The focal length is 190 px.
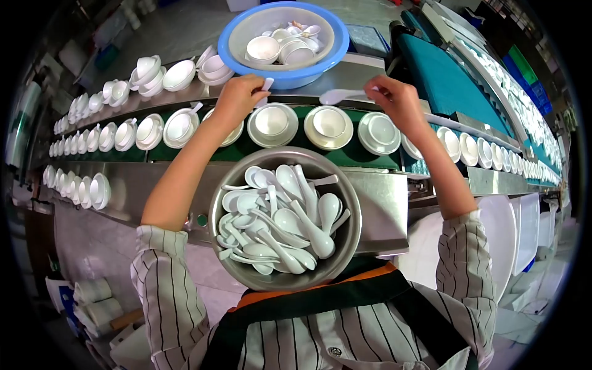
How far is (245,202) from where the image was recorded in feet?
1.06

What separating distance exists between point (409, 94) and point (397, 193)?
9.99 inches

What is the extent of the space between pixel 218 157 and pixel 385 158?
446mm

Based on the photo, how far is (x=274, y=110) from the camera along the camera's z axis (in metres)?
0.45

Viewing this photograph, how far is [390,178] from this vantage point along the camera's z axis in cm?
41.1

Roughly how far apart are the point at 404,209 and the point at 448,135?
0.912 feet

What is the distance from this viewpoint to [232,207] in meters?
0.33

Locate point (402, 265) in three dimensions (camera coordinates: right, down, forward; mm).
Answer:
(683, 572, 959)

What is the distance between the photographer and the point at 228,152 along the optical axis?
0.47m

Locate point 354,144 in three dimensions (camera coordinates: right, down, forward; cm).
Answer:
(19.0, -9.7, 57.5)

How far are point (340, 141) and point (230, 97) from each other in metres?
0.29

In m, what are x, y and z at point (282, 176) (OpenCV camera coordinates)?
(-0.021, 0.003, 0.337)

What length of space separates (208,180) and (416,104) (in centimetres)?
52.6

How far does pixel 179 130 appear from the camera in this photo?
16.42 inches

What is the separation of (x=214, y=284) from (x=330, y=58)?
5.019 feet

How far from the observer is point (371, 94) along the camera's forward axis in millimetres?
281

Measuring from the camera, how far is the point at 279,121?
46.3cm

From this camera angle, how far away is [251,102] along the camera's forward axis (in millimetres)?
293
